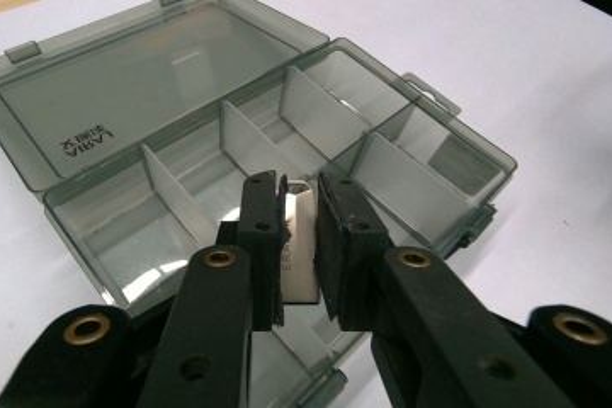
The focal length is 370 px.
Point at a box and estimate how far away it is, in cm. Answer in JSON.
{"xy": [189, 96], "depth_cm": 24.4}
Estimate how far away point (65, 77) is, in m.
0.24
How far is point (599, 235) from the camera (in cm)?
22.7
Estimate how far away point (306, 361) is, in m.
0.16
